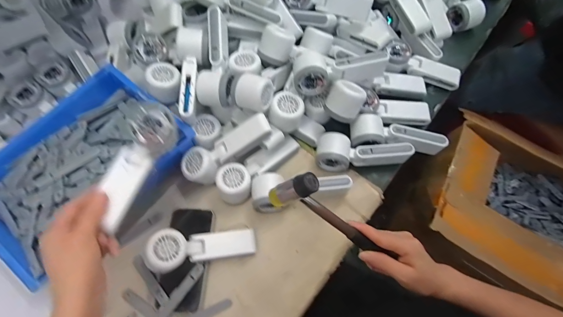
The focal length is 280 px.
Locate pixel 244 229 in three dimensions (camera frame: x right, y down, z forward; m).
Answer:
(-0.062, 0.118, 0.472)

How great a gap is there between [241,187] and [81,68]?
401mm

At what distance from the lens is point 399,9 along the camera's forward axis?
587mm

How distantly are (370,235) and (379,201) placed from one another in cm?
15.8

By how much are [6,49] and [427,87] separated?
2.762ft

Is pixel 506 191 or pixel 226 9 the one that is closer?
pixel 226 9

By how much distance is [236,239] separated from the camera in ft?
1.508

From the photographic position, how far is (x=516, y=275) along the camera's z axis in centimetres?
67.3

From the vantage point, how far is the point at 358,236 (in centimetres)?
35.6

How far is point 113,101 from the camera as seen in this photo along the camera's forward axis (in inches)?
20.61

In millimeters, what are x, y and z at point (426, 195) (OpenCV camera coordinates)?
(392, 101, 768)

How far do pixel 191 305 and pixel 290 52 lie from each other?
45.0cm

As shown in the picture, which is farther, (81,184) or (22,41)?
(22,41)

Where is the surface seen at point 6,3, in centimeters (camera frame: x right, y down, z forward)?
(-55.4, -31.3, 57.3)

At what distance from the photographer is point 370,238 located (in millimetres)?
353

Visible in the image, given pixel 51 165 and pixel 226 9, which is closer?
pixel 51 165

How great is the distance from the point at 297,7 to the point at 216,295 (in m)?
0.544

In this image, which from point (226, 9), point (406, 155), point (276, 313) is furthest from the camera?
point (226, 9)

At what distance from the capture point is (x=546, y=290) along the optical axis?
0.662 meters

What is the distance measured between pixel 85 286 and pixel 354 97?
16.93 inches

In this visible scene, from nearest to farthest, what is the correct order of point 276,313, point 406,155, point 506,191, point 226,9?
point 276,313, point 406,155, point 226,9, point 506,191

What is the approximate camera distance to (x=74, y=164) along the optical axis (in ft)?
1.480

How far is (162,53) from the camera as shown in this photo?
0.508 meters
